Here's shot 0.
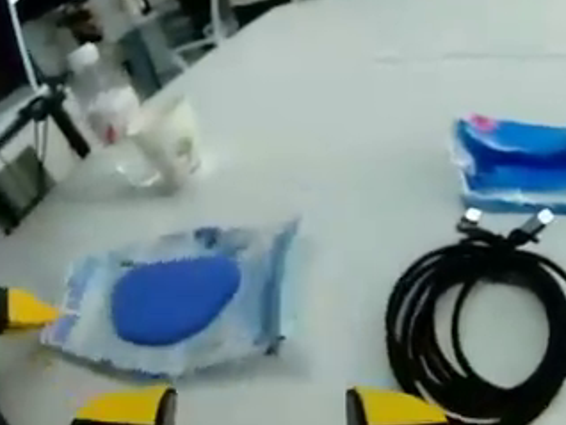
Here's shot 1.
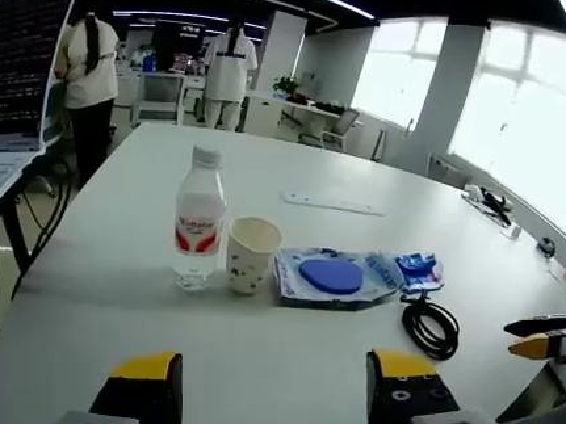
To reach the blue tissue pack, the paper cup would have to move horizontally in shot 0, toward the right.
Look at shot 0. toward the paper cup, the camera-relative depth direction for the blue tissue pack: farther
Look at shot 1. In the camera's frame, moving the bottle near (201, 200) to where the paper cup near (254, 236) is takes 4.6 cm right, 3.7 cm down and 8.6 cm forward.
